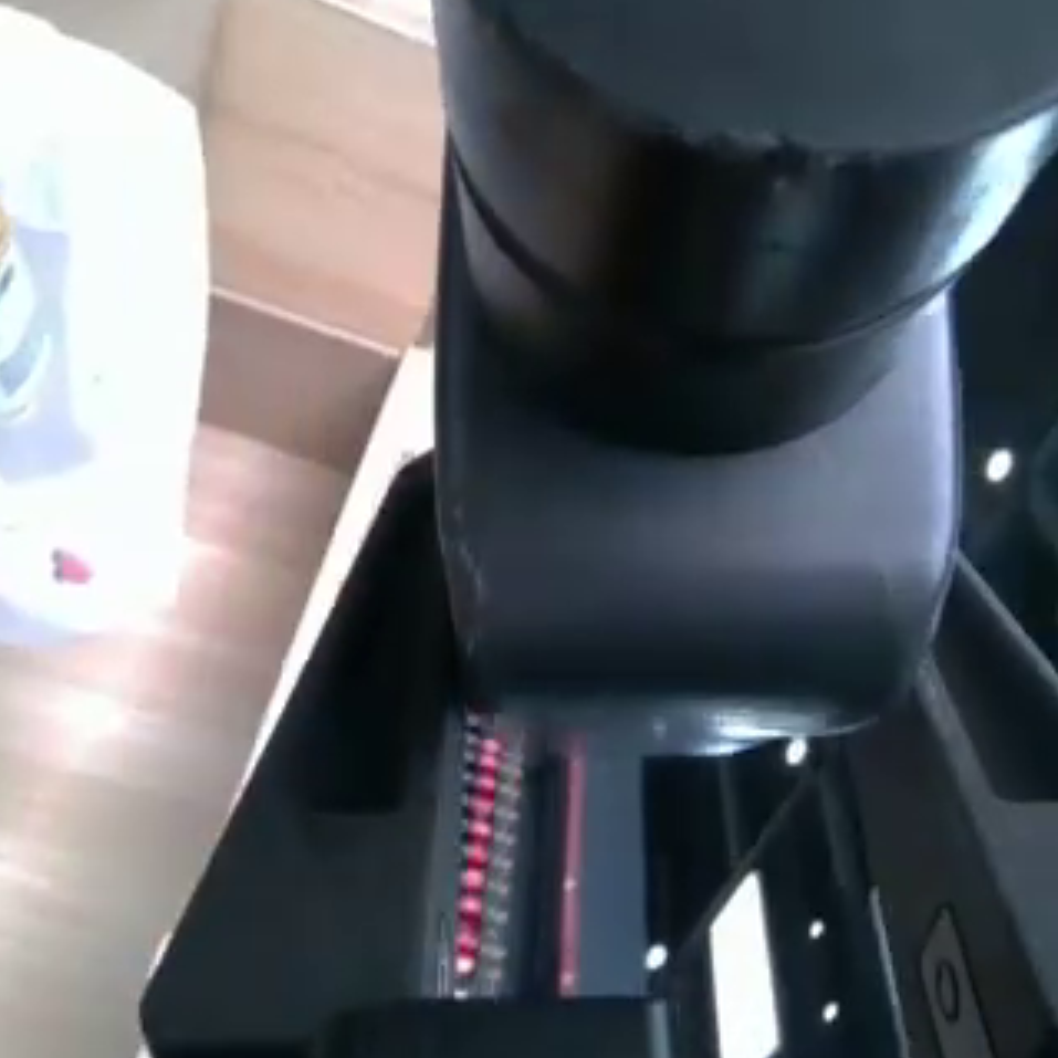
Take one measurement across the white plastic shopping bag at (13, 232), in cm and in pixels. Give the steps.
True size: about 32.4 cm
Endpoints: (13, 11), (13, 641)
Apparent size = 641 - 11 = 630 px
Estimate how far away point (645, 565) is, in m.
0.080
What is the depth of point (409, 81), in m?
0.951
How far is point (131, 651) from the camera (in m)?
0.817
